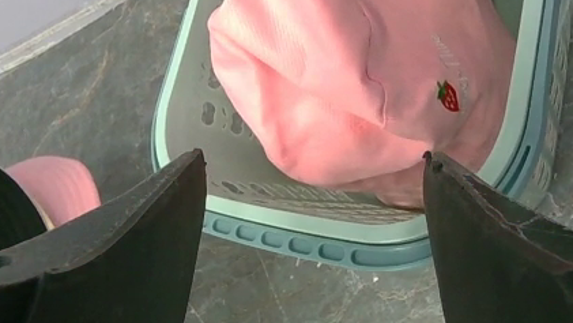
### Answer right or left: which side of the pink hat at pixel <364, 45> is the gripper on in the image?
left

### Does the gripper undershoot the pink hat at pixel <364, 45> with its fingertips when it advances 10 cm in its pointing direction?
no

